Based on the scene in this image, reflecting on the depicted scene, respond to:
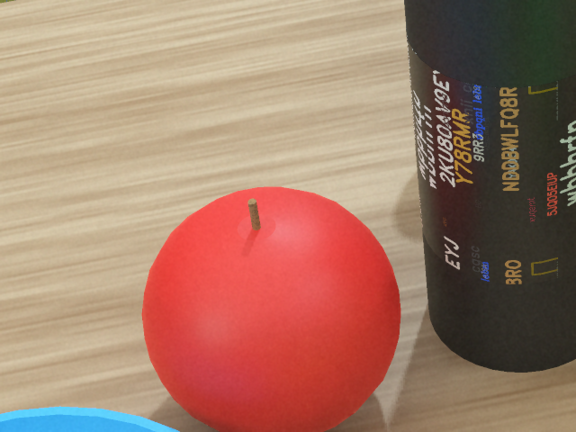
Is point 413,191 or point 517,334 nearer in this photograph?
point 517,334

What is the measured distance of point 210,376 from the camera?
1.507ft

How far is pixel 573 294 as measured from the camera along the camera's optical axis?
49.0 centimetres

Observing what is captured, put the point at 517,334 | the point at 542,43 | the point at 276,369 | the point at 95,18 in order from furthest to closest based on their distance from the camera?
the point at 95,18 > the point at 517,334 > the point at 276,369 > the point at 542,43

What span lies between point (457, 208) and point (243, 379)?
3.16 inches

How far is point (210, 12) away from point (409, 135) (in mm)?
120

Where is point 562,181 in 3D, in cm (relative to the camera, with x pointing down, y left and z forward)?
(-1.0, -7.8, 45.7)

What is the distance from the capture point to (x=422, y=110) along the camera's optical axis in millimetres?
459

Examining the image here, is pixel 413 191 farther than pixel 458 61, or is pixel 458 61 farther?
pixel 413 191

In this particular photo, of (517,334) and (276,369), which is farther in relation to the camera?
(517,334)

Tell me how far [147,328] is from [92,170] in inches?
5.58

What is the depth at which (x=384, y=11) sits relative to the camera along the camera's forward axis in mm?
660

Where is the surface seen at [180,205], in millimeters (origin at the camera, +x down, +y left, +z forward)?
(-4, 39, 586)

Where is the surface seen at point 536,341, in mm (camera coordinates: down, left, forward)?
(39, -77, 500)

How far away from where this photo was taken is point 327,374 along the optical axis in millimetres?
459

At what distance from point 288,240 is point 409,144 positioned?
5.74 inches

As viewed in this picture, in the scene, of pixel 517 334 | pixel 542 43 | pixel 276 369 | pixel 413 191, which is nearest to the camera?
pixel 542 43

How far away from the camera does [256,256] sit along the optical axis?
1.505 ft

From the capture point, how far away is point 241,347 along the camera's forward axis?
0.453 meters

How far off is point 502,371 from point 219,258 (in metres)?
0.107

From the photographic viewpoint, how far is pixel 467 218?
18.54 inches

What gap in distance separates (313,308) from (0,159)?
0.207 m

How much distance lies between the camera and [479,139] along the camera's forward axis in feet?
1.468
